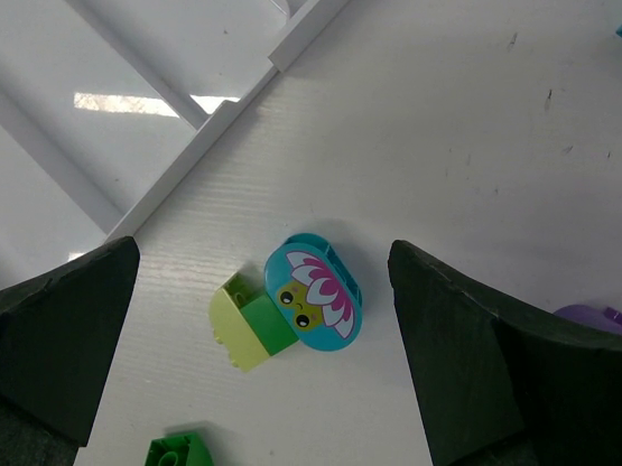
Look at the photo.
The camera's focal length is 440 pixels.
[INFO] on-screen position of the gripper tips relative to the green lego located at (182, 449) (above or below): above
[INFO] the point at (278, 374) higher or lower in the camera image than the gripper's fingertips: lower
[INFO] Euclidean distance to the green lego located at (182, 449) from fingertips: 20.2 centimeters
